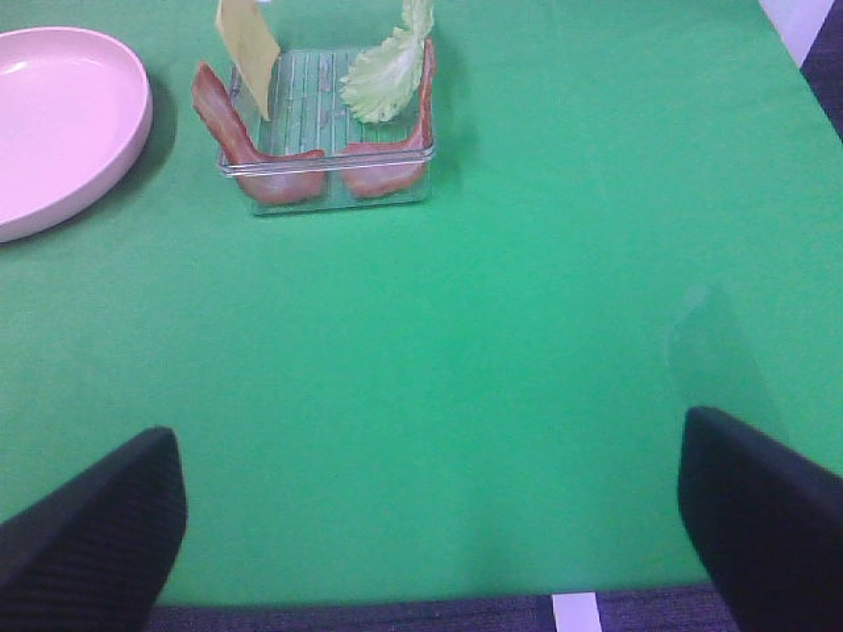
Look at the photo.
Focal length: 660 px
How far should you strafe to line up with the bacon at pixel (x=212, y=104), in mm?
Roughly 118 millimeters to the left for the bacon at pixel (x=212, y=104).
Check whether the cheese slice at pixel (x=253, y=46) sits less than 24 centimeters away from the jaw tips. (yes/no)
No.
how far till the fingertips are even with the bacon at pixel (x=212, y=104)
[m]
Approximately 0.308 meters.
